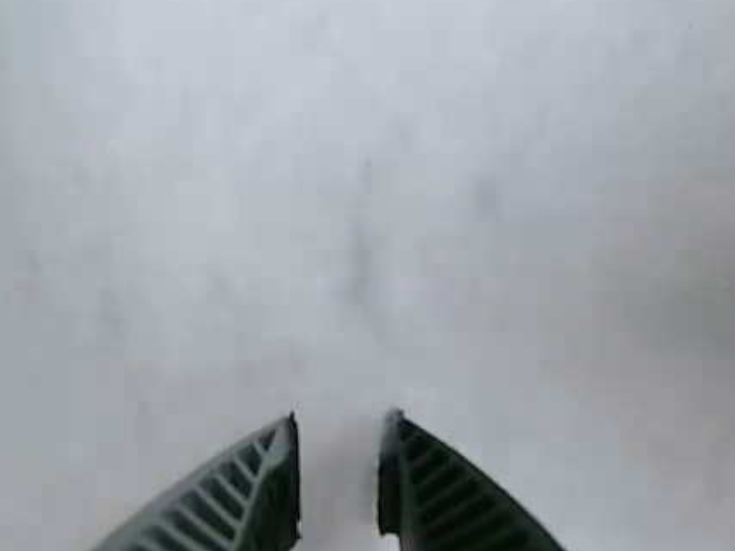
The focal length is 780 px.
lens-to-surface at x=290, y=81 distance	13.4 cm
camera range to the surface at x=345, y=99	13.3 cm
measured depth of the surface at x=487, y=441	12.7 cm
